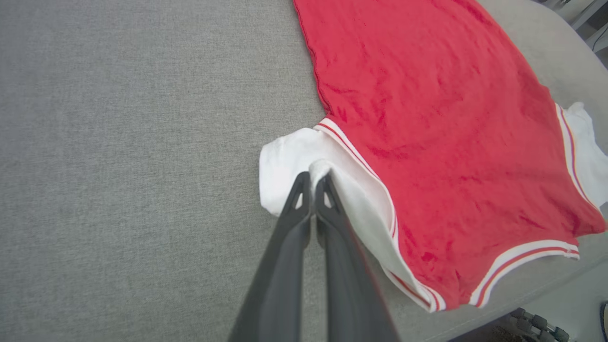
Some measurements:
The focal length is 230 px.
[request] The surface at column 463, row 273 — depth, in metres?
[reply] Around 0.187 m.
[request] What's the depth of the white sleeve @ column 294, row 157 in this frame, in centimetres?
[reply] It's 18.0 cm away.
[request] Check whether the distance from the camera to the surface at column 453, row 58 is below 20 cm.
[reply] No.
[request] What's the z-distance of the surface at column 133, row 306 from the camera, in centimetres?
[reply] I'd estimate 14.1 cm.
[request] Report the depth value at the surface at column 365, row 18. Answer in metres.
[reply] About 0.271 m.
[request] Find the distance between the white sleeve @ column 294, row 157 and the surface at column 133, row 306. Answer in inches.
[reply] 5.7 in or so.
